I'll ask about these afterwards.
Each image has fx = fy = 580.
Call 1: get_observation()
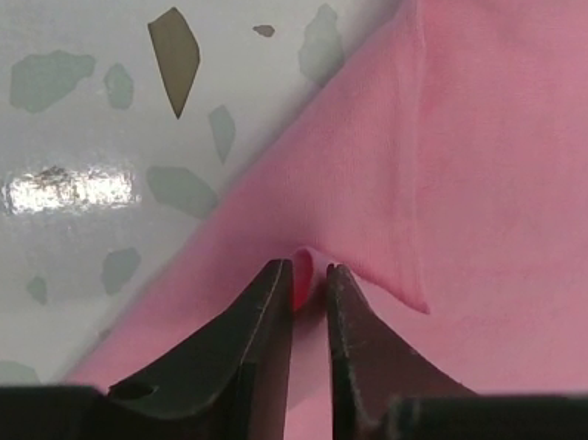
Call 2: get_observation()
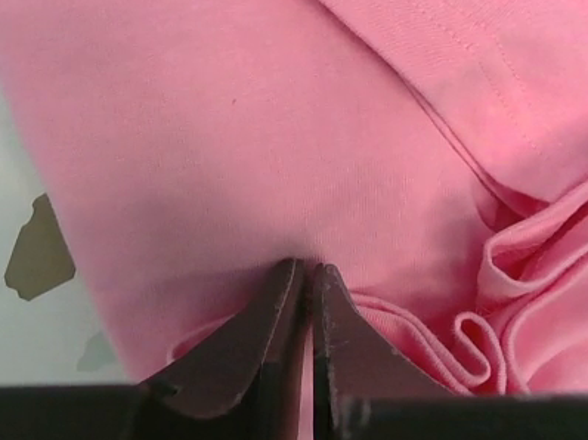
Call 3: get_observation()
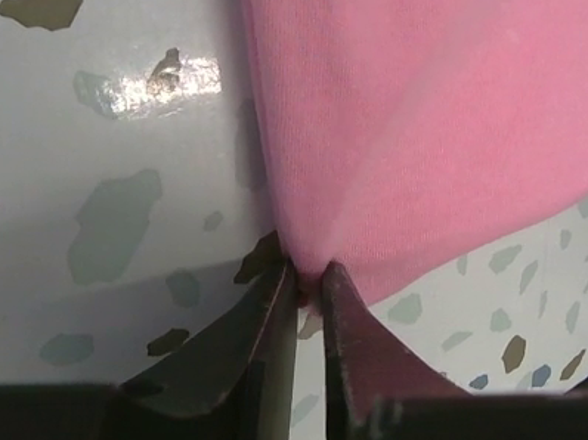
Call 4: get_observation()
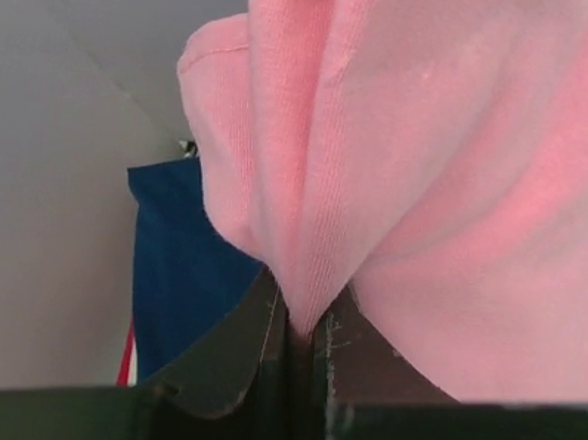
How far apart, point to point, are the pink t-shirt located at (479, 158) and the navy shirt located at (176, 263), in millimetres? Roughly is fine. 224
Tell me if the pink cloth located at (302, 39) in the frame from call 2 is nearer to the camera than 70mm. no
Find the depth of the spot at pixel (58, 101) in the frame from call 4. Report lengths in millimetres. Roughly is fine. 352
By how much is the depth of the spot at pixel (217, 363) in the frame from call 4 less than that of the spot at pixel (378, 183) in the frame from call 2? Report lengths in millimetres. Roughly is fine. 62
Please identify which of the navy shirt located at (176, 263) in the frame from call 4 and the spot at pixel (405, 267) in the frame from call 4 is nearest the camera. spot at pixel (405, 267) in the frame from call 4
